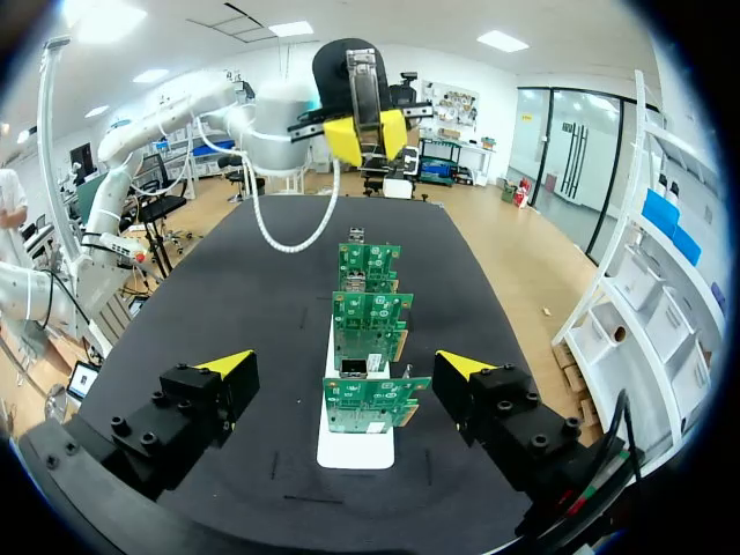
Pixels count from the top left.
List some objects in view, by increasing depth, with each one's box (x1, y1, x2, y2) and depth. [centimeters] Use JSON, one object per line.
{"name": "green circuit board", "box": [324, 377, 431, 434], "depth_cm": 15.1}
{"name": "white board holder", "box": [317, 321, 394, 469], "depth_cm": 20.0}
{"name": "green circuit board", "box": [333, 291, 413, 372], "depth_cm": 21.7}
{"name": "green circuit board", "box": [339, 243, 401, 293], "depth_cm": 26.8}
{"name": "black office chair", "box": [139, 154, 187, 278], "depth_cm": 146.0}

